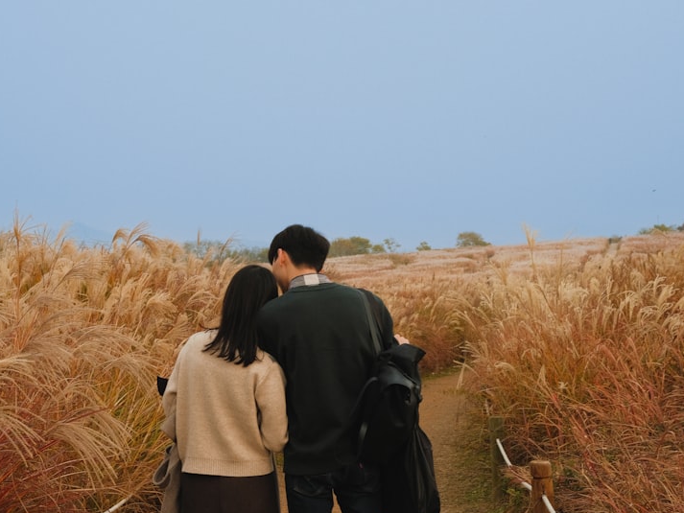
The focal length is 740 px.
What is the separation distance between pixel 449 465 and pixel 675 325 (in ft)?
7.85

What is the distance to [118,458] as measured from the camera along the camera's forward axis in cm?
462

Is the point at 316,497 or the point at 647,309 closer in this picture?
the point at 316,497

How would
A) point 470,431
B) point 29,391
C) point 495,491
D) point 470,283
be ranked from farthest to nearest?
point 470,283
point 470,431
point 495,491
point 29,391

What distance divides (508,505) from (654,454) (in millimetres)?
1473

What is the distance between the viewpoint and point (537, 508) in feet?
14.6

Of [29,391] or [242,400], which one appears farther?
[29,391]

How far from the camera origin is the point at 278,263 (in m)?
3.64

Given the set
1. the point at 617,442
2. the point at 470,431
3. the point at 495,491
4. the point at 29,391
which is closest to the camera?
the point at 29,391

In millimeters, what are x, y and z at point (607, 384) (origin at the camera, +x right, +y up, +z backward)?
(2049, -994, -5828)

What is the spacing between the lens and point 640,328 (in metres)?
6.53

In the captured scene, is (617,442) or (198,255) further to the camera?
(198,255)

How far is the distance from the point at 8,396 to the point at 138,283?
238 cm

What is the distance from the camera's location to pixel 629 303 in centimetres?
695

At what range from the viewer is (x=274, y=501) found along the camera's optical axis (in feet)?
11.3

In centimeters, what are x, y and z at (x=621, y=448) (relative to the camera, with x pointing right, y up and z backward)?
(171, -118, -463)

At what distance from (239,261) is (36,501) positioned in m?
9.22

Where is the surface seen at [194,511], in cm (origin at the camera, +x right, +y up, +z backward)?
(-69, -119, -339)

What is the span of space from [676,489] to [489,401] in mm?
3710

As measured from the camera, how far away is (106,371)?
192 inches

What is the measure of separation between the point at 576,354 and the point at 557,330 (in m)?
0.38

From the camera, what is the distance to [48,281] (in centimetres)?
579

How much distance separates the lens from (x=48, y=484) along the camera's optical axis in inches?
136
